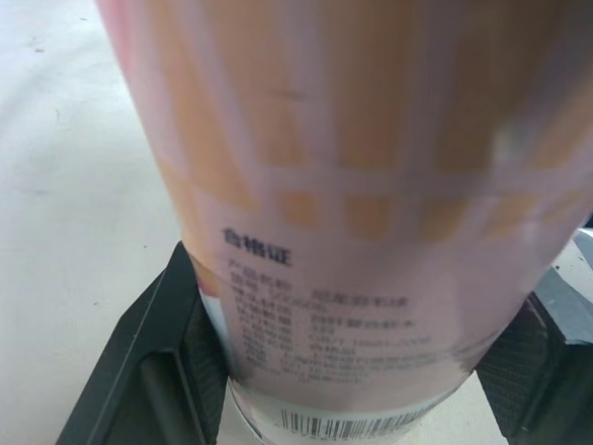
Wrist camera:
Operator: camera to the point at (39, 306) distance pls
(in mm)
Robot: approx. 113 millimeters
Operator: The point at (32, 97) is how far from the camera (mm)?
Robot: approx. 181 millimeters
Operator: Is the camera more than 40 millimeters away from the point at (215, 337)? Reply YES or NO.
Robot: YES
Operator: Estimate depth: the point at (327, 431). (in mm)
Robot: approx. 68 millimeters
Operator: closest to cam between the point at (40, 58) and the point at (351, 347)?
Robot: the point at (351, 347)
